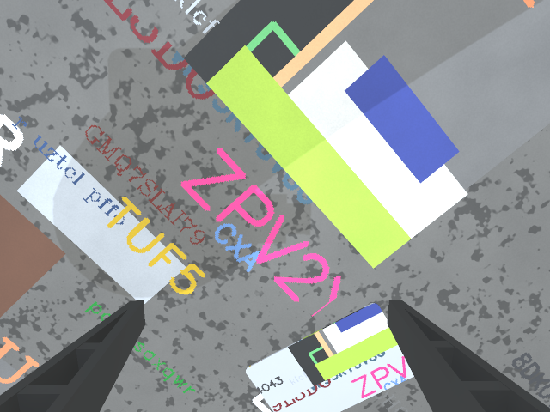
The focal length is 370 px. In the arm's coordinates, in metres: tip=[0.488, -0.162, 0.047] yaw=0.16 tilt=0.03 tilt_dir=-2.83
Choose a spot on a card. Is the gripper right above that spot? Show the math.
Card: pixel (333, 366)
Spot straight below the gripper: (272, 210)
Gap right in the picture ≈ 0.036 m
Gap up in the picture ≈ -0.092 m
Picture right, in the arm's axes = (cos(yaw), sin(yaw)) = (cos(0.16), sin(0.16)) = (0.987, 0.159)
Picture up, in the arm's axes = (-sin(yaw), cos(yaw)) = (-0.159, 0.987)
Move = gap right · picture right + gap up · picture up = 0.036 · (0.987, 0.159) + (-0.092) · (-0.159, 0.987) = (0.050, -0.085) m
Target = tip + move = (0.488, -0.162) + (0.050, -0.085) = (0.538, -0.247) m
Distance to move = √(0.050² + (-0.085)²) = 0.099 m
Lined up (within 0.02 m)? 0.099 ≥ 0.02, so no
